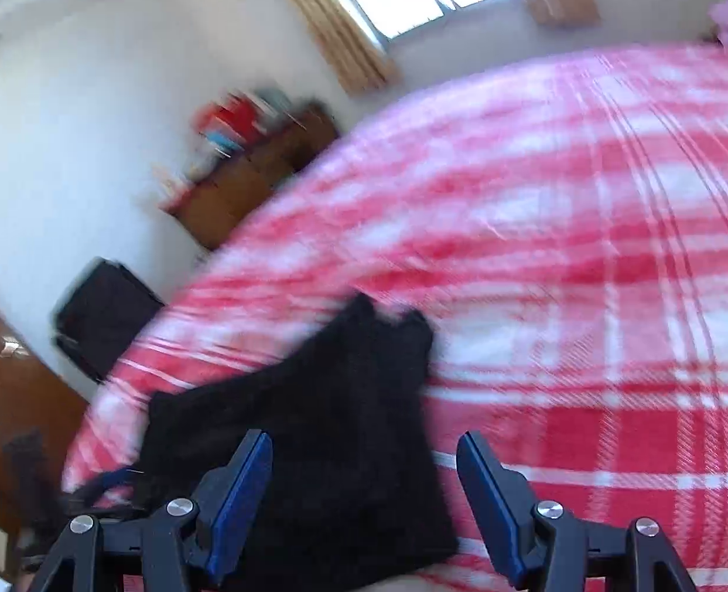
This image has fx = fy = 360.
[request] Work out whether point 252,591 or point 364,66 is the more distant one.
[reply] Point 364,66.
[request] How much farther from the camera is point 64,268 than point 604,205? Measure in cm. Round it.
[reply] 128 cm.
[request] Could you check which is nearer to the camera, point 138,275 or point 199,112?
[reply] Point 138,275.
[request] How far off is point 199,112 from point 62,372? Measure in cm. Round it.
[reply] 196 cm.
[request] Tell me how far into the scene point 62,372 sits, measured from the camera. Measure in cm. Round it.
[reply] 148 cm.
[request] Based on this photo, what's the distance between point 64,268 and point 604,205? Measure in cm. Round it.
[reply] 229 cm.
